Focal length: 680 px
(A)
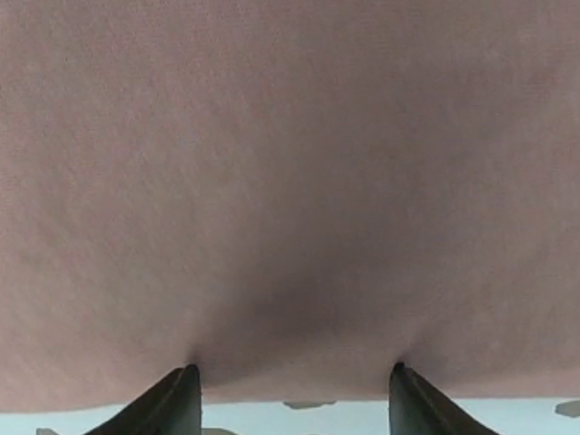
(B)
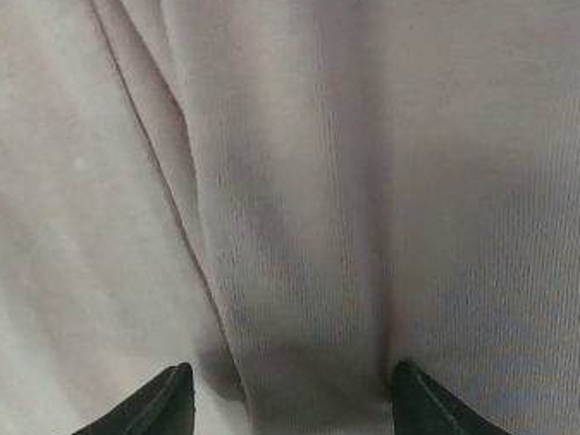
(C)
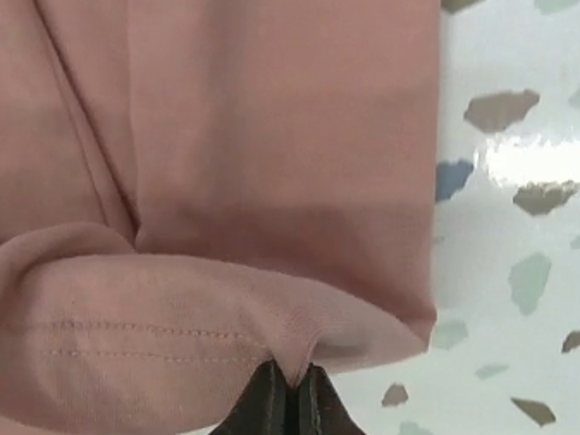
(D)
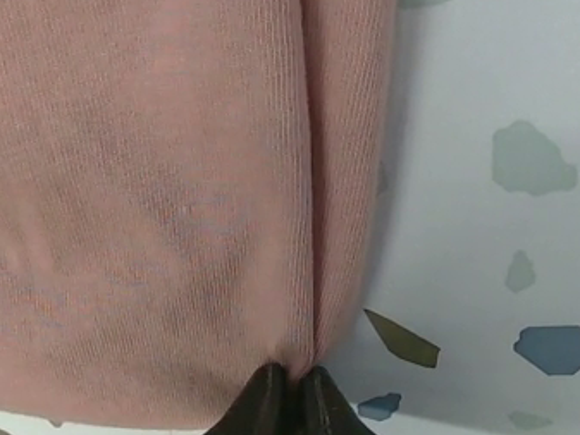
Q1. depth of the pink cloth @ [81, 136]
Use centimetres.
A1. It's about 12.8 cm away.

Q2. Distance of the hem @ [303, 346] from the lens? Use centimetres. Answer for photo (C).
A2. Roughly 14.2 cm.

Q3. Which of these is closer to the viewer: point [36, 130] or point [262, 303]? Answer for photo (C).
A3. It's point [262, 303].

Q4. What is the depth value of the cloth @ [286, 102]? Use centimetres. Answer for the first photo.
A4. Roughly 11.7 cm from the viewpoint.

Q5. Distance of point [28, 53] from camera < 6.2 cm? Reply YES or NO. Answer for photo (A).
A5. NO

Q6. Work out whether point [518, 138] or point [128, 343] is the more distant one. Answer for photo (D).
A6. Farther: point [128, 343]

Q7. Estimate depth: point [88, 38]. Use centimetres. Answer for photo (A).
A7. Its depth is about 11.2 cm.

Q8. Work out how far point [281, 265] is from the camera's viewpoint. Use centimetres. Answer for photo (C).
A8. Point [281, 265] sits about 21.6 cm away.

